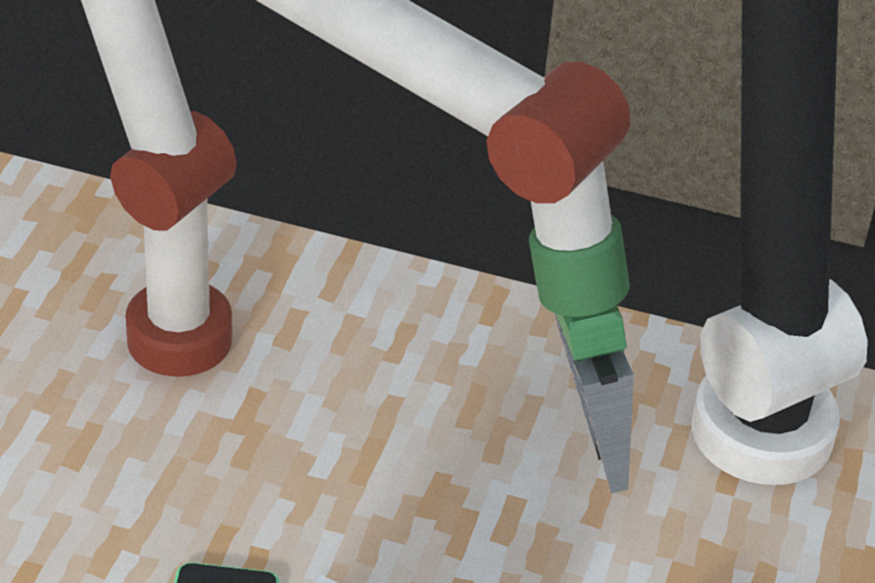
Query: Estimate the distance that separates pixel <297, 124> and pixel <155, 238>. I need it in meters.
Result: 1.79 m
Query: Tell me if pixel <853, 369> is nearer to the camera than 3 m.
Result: Yes
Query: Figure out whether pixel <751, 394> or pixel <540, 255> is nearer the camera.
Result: Pixel <540, 255>
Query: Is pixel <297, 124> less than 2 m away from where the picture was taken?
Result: No
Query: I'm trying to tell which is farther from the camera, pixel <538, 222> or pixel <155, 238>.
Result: Pixel <155, 238>
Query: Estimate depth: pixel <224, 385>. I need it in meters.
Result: 1.55 m
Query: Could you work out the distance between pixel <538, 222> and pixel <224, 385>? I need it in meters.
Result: 0.39 m
